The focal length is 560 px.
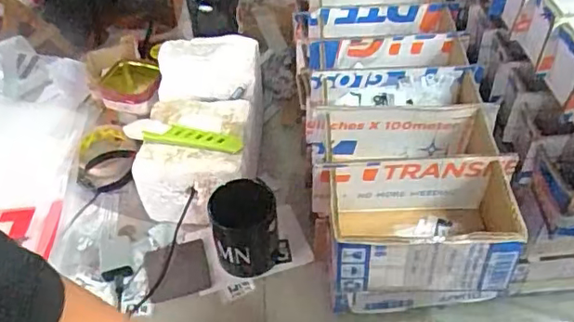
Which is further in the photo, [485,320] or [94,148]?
[94,148]

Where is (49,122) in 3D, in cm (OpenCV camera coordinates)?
(-40.1, -6.6, 93.0)

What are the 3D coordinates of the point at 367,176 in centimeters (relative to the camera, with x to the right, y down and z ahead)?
(7.5, 1.5, 52.4)

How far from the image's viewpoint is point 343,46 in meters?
0.668

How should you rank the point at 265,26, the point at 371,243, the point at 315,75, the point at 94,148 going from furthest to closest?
the point at 265,26 > the point at 94,148 > the point at 315,75 > the point at 371,243

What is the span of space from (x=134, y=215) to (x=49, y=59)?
43.5 centimetres

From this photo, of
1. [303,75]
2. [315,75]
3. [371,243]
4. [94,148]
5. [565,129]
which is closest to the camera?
[371,243]

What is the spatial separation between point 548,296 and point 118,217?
0.564 m

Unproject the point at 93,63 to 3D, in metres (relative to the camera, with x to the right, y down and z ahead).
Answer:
(-0.353, -0.178, 1.002)

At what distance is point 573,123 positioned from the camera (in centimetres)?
52.4

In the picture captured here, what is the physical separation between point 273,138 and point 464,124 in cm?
38.8

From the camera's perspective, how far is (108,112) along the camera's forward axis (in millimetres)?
902

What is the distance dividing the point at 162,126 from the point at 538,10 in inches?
18.10

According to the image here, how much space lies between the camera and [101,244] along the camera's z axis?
741 millimetres

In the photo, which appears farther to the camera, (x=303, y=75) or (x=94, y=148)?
(x=94, y=148)

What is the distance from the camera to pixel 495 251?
459 millimetres

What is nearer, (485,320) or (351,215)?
(351,215)

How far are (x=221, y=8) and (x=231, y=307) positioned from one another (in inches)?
16.64

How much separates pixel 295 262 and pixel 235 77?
0.283 m

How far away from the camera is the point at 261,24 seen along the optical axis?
46.43 inches

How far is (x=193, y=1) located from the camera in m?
0.827

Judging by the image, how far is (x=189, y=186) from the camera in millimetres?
714

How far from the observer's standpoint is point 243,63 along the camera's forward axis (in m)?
0.797
